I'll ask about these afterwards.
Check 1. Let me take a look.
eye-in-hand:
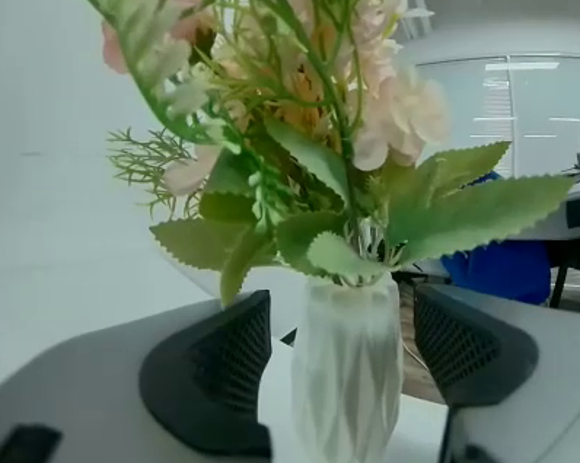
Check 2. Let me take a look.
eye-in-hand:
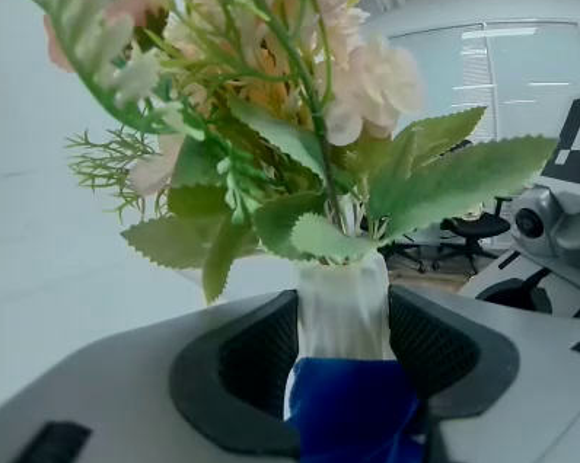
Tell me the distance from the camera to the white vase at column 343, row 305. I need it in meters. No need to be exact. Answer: 0.1m.
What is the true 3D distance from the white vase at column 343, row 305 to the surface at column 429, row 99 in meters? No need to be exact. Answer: 2.4m.
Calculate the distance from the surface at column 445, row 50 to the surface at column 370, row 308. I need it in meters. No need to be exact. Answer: 2.5m.
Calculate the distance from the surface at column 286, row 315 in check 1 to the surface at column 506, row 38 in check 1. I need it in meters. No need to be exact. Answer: 3.0m.
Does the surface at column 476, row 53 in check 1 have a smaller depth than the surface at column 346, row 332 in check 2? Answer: No.
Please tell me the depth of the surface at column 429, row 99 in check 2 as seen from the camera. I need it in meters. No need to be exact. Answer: 1.6m.
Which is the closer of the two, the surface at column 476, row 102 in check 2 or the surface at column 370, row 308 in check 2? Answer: The surface at column 370, row 308 in check 2.
